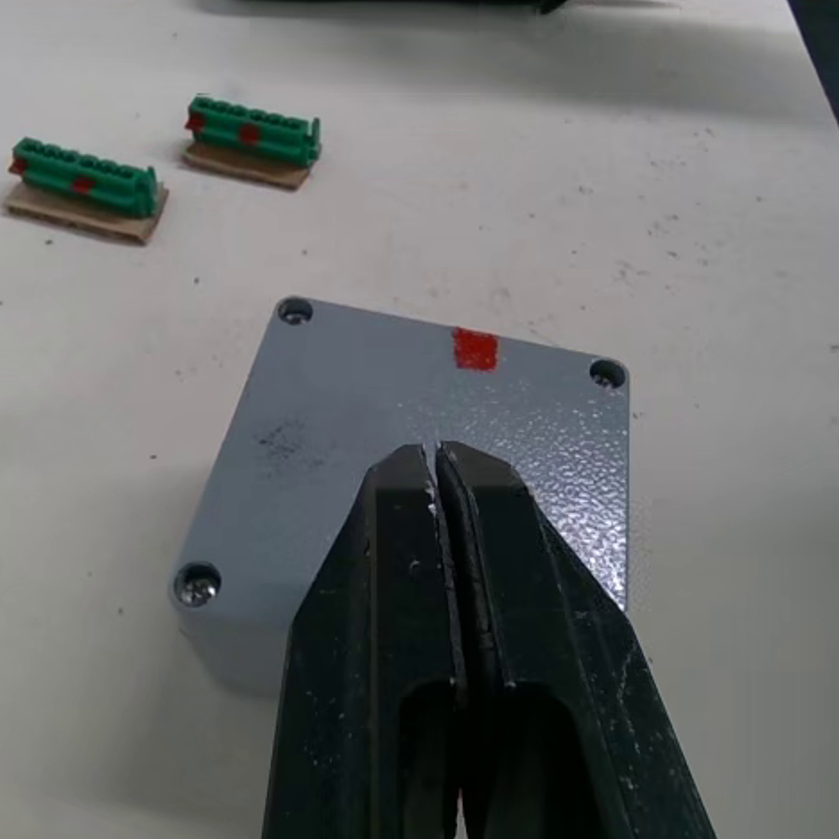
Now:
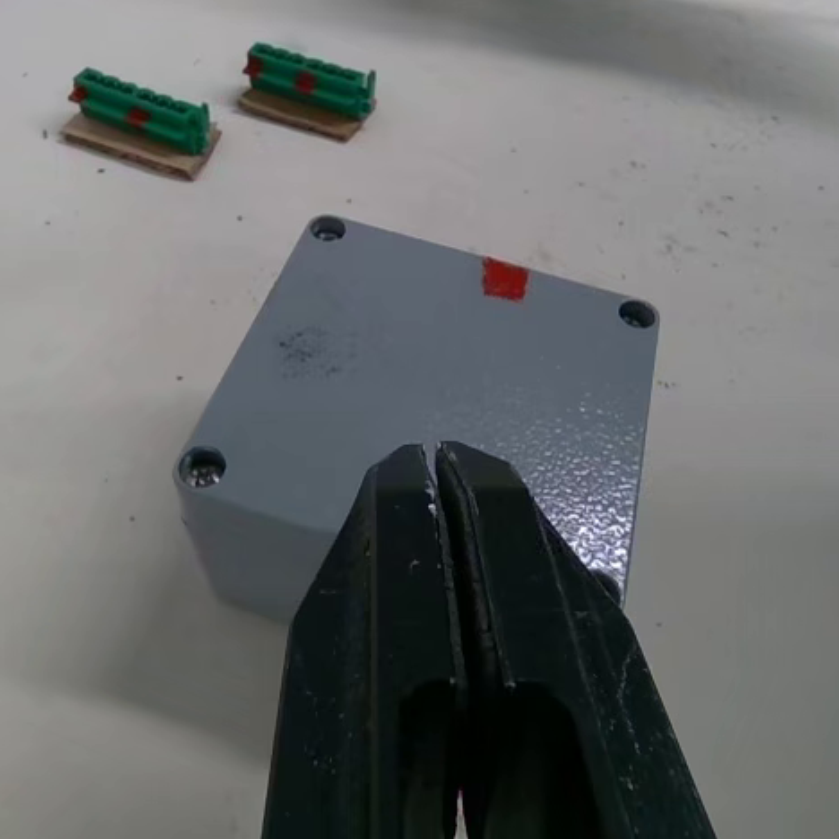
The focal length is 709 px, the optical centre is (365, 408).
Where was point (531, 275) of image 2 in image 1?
[500, 342]
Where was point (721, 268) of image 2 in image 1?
[674, 289]
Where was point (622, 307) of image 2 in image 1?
[592, 367]
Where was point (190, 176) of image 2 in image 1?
[142, 241]
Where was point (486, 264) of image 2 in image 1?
[456, 335]
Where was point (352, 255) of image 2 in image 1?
[322, 338]
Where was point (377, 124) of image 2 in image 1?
[324, 169]
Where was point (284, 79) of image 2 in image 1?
[227, 132]
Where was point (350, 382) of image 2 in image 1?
[335, 476]
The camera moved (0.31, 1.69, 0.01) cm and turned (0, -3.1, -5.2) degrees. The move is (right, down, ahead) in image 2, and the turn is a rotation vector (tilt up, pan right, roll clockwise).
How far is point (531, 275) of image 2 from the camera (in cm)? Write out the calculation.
Match in image 1: (500, 342)
Lens distortion: small
Corrected for the turn = (500, 342) rotated by (0, 3.1, 5.2) degrees = (546, 356)
Shift in y = 356 - 275 = 81 px
Pixels from centre = 356 - 408 = -52 px
Depth = (focal length × move down - pixels from centre × move ahead) / shift = (709 × 1.69 - (-52) × 0.01) / 81 = (1198.21 - (-0.52)) / 81 = 1198.73 / 81 = 14.8 cm
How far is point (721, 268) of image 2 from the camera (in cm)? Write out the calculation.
Match in image 1: (674, 289)
Lens distortion: small
Corrected for the turn = (674, 289) rotated by (0, 3.1, 5.2) degrees = (731, 317)
Shift in y = 317 - 268 = 49 px
Pixels from centre = 317 - 408 = -91 px
Depth = (focal length × move down - pixels from centre × move ahead) / shift = (709 × 1.69 - (-91) × 0.01) / 49 = (1198.21 - (-0.91)) / 49 = 1199.12 / 49 = 24.5 cm
